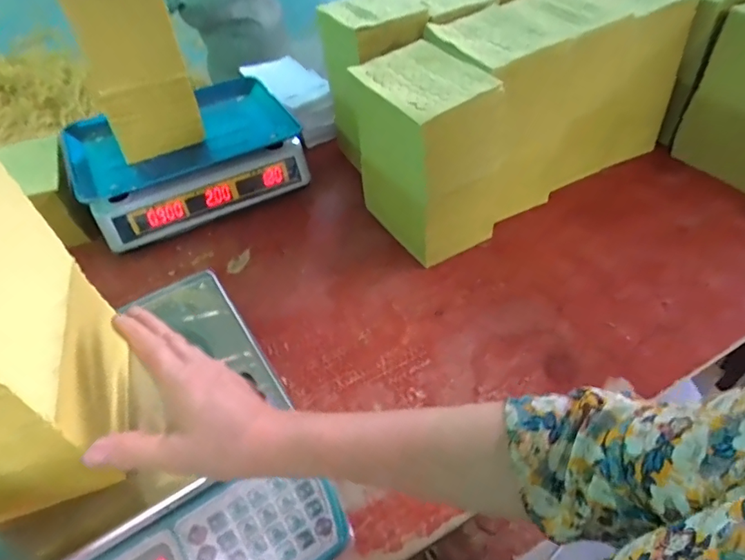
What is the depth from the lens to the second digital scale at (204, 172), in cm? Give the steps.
Opposite edges: (74, 196), (297, 121)
Actual size parallel to the image plane ≈ 38.7 cm
Apparent size = √((297 − 74)² + (196 − 121)²) = 235 px
Focal length ≈ 480 px
Depth = focal length × actual size / apparent size = 480 × 38.7 / 235 = 79.0 cm
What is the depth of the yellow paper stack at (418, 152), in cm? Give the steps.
Opposite edges: (428, 41), (428, 267)
Actual size parallel to the image plane ≈ 31.0 cm
Apparent size = 267 − 41 = 226 px
Depth = focal length × actual size / apparent size = 480 × 31.0 / 226 = 65.8 cm
